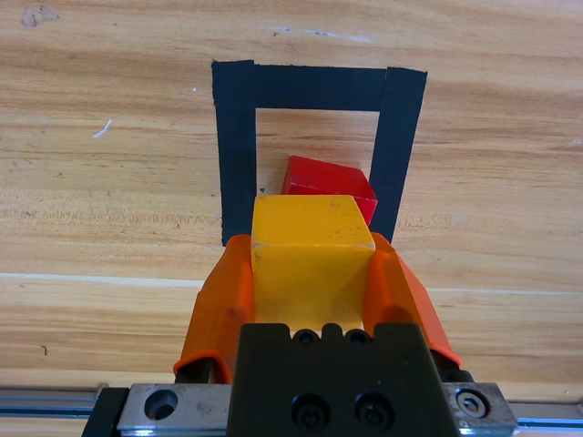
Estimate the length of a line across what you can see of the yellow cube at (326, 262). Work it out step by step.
Real size ≈ 4.0 cm
Endpoints: (251, 262), (368, 262)
Size in pixels = 368 − 251 = 117 px
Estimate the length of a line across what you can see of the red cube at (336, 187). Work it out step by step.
Real size ≈ 4.5 cm
Endpoints: (287, 169), (377, 202)
Size in pixels = √((377 − 287)² + (202 − 169)²) = 96 px
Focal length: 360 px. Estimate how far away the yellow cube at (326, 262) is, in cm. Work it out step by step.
Distance = focal length × real size / size in pixels = 360 × 4.0 / 117 = 12.3 cm
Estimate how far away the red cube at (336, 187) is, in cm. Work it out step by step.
Distance = focal length × real size / size in pixels = 360 × 4.5 / 96 = 16.9 cm
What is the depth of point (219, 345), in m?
0.09
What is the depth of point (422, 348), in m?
0.08
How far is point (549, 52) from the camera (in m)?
0.17
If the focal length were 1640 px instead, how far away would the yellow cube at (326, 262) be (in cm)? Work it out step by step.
Distance = focal length × real size / size in pixels = 1640 × 4.0 / 117 = 56.1 cm
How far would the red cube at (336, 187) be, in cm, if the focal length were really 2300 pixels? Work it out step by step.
Distance = focal length × real size / size in pixels = 2300 × 4.5 / 96 = 107.8 cm
